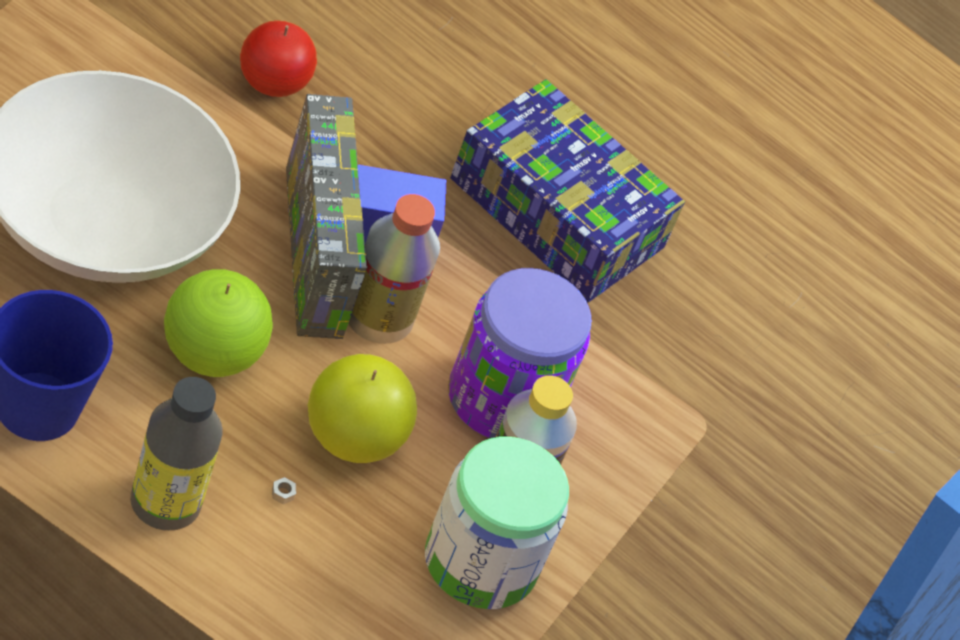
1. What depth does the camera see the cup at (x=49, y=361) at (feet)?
7.4 feet.
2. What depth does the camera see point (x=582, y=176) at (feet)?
7.9 feet.
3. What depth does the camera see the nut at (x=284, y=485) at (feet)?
7.3 feet.
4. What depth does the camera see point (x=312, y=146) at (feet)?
7.6 feet.
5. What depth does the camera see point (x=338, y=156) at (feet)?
7.6 feet.
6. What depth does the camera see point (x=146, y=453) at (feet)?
7.0 feet.
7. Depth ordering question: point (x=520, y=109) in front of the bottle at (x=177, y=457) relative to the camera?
No.
